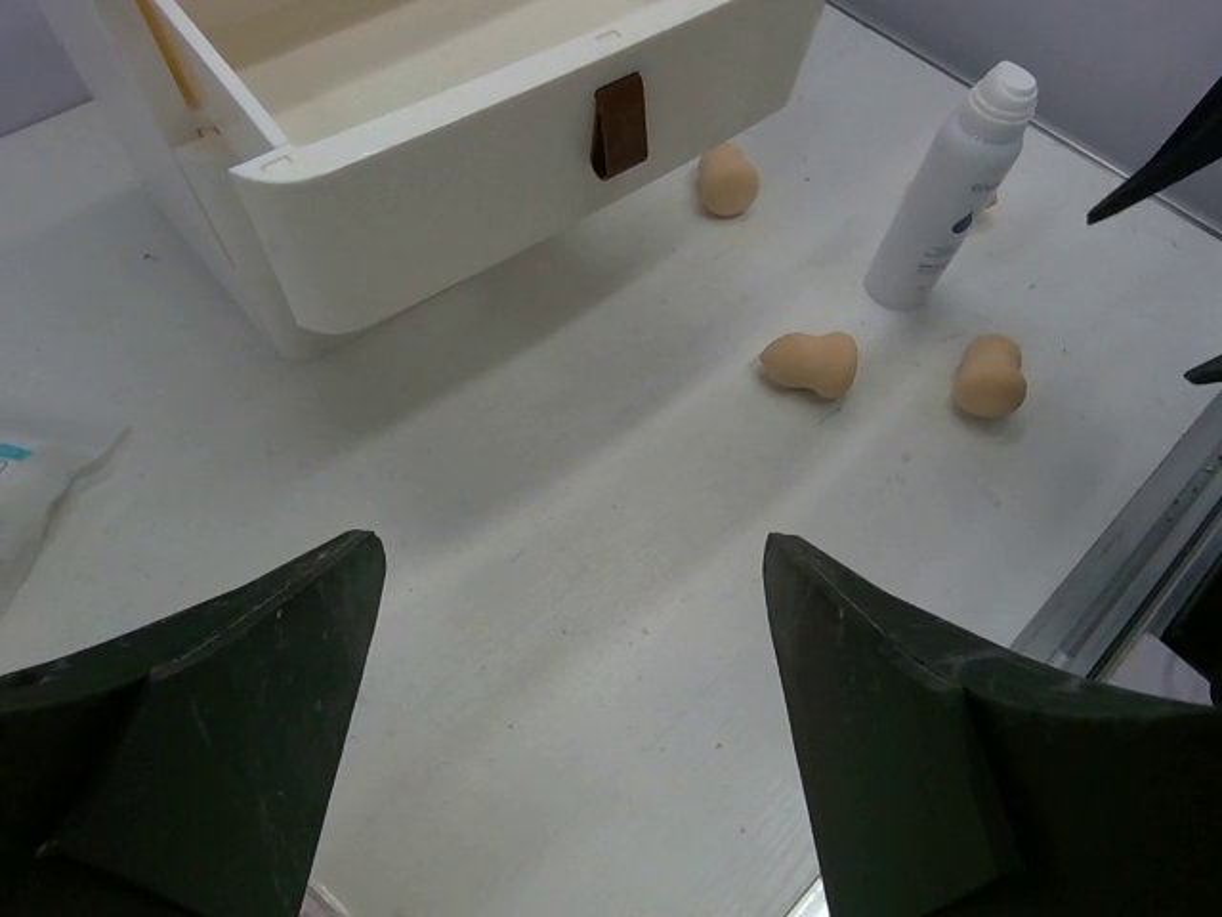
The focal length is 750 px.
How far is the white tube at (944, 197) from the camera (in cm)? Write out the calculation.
Physical size ≈ 15.3 cm
Edge pixels: (879, 301), (1024, 72)
Apparent size = sqrt((1024 - 879)^2 + (301 - 72)^2) = 271 px
Distance = focal length * physical size / apparent size = 750 * 15.3 / 271 = 42.3 cm
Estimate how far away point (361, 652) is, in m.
0.140
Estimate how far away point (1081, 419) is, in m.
0.462
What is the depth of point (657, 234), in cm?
51.9
